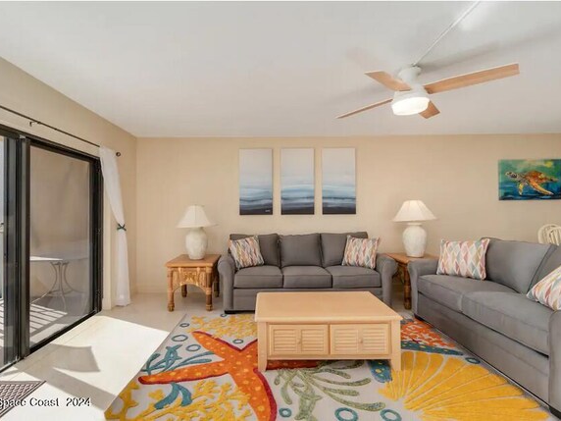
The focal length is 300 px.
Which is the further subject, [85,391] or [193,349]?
[193,349]

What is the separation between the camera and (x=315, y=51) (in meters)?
2.19

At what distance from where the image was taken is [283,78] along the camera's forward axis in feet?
8.53

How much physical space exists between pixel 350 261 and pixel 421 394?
2.01 meters

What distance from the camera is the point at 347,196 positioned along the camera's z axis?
4595 mm

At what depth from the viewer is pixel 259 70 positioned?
2442 mm

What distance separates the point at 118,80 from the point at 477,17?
2.69 m

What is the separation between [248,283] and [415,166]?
3055 millimetres

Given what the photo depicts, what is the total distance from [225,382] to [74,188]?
2635 mm

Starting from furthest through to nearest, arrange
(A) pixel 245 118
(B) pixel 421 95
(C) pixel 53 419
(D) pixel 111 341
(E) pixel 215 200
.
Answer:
(E) pixel 215 200, (A) pixel 245 118, (D) pixel 111 341, (B) pixel 421 95, (C) pixel 53 419

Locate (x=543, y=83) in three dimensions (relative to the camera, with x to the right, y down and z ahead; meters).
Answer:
(2.41, -1.16, 2.88)

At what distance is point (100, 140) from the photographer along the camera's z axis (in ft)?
11.7

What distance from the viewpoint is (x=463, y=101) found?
3.31 meters

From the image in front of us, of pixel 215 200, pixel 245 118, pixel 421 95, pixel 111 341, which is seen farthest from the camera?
pixel 215 200

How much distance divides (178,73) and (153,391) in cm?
241

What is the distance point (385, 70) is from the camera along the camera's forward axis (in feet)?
8.21

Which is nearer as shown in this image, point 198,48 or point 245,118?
point 198,48

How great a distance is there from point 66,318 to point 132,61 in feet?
8.77

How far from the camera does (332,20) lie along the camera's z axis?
184cm

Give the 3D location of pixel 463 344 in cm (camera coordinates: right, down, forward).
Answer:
(155, 114, 264)

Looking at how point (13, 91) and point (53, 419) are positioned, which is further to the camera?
point (13, 91)

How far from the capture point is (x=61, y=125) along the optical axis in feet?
9.44

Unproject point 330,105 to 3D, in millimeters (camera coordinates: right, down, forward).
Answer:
(531, -1135, 3295)
